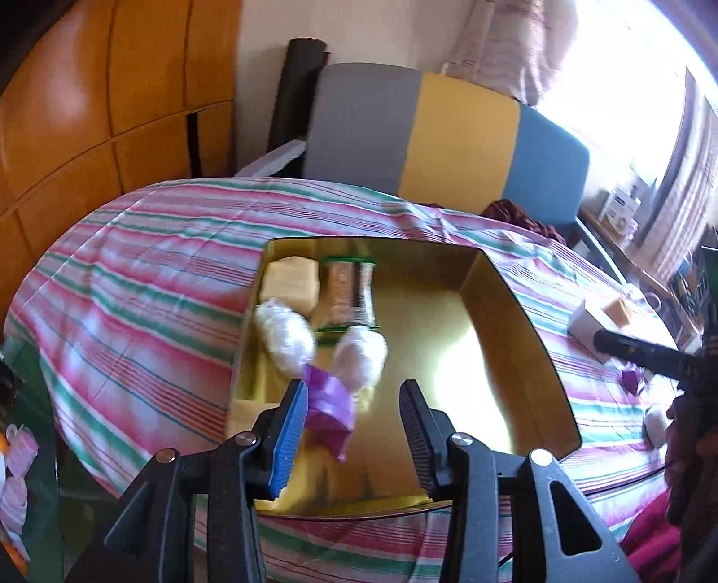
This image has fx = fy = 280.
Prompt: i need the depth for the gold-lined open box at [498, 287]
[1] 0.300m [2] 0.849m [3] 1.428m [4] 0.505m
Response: 1

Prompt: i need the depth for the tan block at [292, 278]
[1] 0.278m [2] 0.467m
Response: 1

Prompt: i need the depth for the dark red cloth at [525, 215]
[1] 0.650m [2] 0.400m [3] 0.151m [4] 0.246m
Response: 1

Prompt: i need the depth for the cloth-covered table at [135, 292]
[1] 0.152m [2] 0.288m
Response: 2

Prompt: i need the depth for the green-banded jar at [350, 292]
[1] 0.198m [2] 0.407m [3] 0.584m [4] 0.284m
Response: 4

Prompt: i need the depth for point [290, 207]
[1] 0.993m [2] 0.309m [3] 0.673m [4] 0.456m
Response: 4

